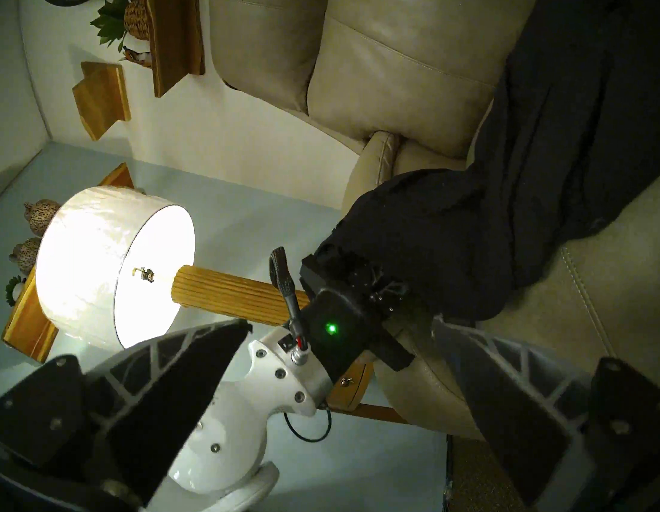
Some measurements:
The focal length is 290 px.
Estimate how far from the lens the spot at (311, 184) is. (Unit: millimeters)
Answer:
~1537 millimeters
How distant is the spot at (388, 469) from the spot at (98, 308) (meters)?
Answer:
~1.057 meters
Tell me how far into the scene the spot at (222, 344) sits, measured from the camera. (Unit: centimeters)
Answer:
~10.1 centimeters
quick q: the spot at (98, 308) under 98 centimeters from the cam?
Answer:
yes
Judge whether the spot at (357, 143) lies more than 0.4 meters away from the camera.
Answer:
yes
